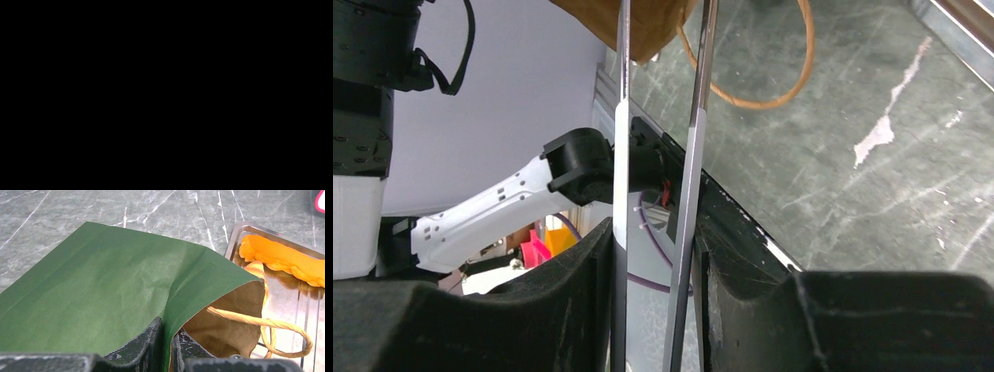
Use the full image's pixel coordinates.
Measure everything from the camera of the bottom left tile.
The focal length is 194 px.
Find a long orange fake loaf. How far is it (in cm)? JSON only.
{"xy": [289, 261], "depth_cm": 38.2}
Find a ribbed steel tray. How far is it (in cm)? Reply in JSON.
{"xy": [299, 306], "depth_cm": 38.6}
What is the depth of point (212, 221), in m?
0.438
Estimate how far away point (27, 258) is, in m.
0.353
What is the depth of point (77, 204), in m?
0.410
